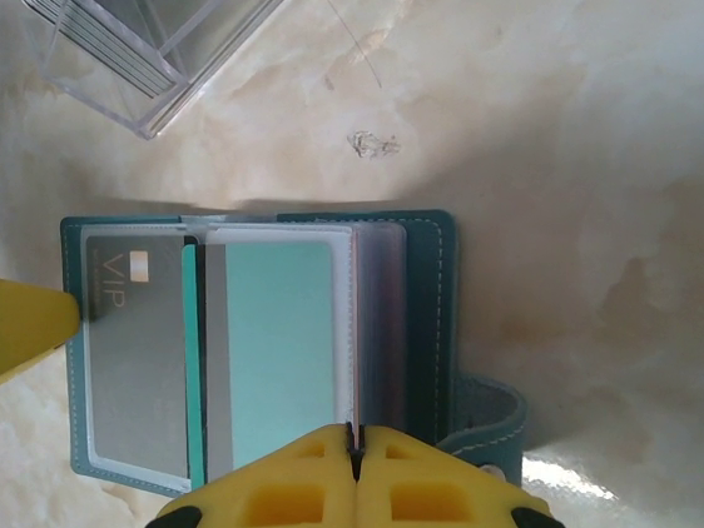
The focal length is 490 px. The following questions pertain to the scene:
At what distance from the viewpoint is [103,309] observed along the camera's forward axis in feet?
0.602

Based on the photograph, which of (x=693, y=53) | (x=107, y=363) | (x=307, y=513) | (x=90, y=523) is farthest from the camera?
(x=90, y=523)

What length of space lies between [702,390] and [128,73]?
179 mm

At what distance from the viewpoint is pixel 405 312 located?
12.8cm

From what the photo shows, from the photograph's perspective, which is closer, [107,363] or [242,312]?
[242,312]

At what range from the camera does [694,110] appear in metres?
0.098

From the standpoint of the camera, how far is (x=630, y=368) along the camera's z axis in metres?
0.106

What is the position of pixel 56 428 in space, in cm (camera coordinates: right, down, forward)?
(-14.4, 8.1, 23.9)

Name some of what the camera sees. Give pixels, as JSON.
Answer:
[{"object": "clear tray", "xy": [118, 88]}]

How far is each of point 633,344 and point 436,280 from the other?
1.82 inches

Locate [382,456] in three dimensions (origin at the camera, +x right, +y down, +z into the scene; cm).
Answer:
(0.5, 3.1, 7.8)

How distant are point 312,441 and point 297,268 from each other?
0.062 meters

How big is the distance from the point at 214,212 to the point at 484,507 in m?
0.137

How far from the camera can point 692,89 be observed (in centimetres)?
9.8

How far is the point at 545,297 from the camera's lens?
0.378 ft

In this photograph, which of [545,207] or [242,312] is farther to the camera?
[242,312]

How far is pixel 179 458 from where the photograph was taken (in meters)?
0.168

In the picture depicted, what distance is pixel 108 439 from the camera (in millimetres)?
187
